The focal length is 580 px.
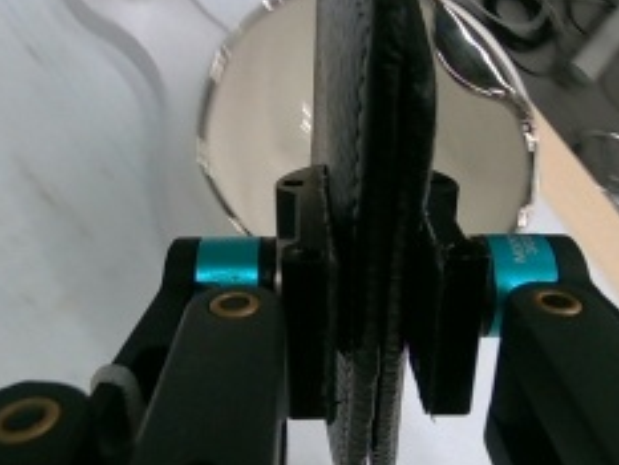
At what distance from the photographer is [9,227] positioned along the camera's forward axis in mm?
243

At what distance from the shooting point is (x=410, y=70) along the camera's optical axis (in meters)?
0.07

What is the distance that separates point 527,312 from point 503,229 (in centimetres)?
14.4

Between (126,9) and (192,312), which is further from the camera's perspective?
(126,9)

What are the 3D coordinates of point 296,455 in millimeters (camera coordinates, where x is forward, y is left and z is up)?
(249, 6, -97)

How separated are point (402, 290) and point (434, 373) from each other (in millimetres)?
14

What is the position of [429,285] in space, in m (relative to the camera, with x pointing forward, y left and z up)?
(0.087, -0.018, -0.008)

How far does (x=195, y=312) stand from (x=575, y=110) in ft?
5.21

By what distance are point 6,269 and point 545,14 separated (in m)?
1.65

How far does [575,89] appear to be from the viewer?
4.934 ft

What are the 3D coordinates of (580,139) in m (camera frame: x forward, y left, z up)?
(1.407, -0.663, 0.227)

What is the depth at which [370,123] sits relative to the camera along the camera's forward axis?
7.5 centimetres

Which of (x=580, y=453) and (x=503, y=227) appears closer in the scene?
(x=580, y=453)

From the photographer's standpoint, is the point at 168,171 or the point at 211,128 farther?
the point at 168,171

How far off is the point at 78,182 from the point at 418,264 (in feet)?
0.69

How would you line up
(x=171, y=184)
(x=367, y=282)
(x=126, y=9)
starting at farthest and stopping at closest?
1. (x=126, y=9)
2. (x=171, y=184)
3. (x=367, y=282)

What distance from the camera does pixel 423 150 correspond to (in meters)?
0.08

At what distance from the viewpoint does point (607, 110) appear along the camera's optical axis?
151.4 cm

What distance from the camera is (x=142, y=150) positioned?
0.28m

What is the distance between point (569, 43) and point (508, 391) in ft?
5.65

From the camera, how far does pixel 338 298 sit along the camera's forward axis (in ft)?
0.30

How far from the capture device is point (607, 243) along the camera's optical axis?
15.61 inches

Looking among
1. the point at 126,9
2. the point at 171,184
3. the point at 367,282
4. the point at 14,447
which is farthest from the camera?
the point at 126,9
